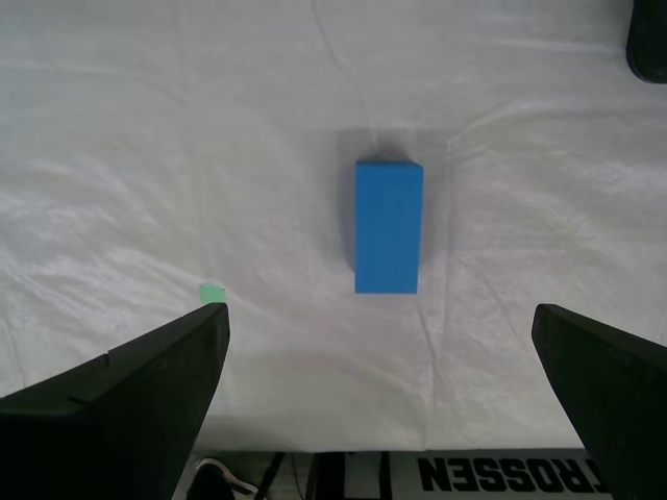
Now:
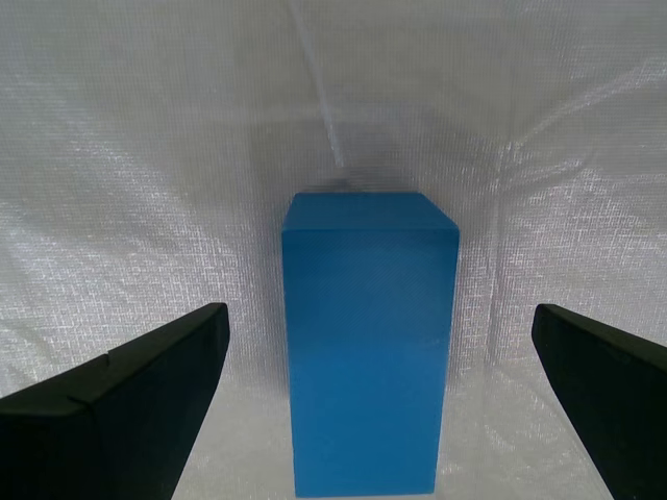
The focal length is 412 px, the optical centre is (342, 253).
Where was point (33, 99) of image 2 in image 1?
[248, 120]
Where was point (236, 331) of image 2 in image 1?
[324, 230]
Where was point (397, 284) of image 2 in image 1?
[399, 191]
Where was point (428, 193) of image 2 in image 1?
[416, 161]
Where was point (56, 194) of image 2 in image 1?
[250, 161]
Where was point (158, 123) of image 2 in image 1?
[299, 130]
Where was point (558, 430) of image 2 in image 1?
[489, 291]
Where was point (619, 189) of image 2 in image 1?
[506, 159]
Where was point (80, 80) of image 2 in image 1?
[268, 112]
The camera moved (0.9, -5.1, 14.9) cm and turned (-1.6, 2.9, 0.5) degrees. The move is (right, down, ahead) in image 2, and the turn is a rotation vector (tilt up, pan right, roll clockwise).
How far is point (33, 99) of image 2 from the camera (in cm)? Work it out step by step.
In image 1: (248, 120)
Lens distortion: small
With the camera's turn undone = (248, 120) rotated by (1.6, -2.9, -0.5) degrees = (224, 106)
Disparity in x = 224 - 33 = 191 px
Pixels from centre = 224 - 342 = -118 px
Depth = (focal length * move right - pixels from centre * move ahead) / disparity = (412 * 0.9 - (-118) * 14.9) / 191 = (370.8 - (-1758.2)) / 191 = 2129 / 191 = 11.1 cm
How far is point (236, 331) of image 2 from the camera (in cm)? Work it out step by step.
In image 1: (324, 230)
Lens distortion: small
With the camera's turn undone = (324, 230) rotated by (1.6, -2.9, -0.5) degrees = (303, 219)
Disparity in y = 219 - 331 = -112 px
Pixels from centre = 219 - 253 = -34 px
Depth = (focal length * move down - pixels from centre * move ahead) / disparity = (412 * (-5.1) - (-34) * 14.9) / (-112) = (-2101.2 - (-506.6)) / (-112) = -1594.6 / (-112) = 14.2 cm
